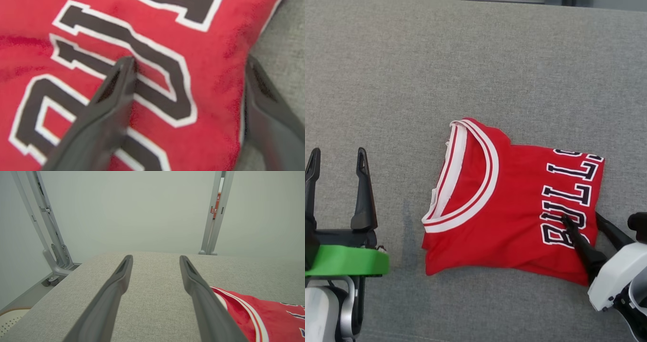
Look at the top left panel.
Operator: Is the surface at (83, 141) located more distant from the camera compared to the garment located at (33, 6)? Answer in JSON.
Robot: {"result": false}
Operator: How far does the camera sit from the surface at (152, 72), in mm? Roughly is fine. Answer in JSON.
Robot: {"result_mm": 95}
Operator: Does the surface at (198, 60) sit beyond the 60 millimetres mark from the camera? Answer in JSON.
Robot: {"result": true}
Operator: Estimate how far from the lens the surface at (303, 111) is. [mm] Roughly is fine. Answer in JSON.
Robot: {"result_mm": 83}
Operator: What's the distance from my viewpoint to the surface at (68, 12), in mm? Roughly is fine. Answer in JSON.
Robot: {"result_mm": 110}
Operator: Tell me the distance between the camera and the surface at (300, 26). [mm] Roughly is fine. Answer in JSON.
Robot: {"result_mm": 89}
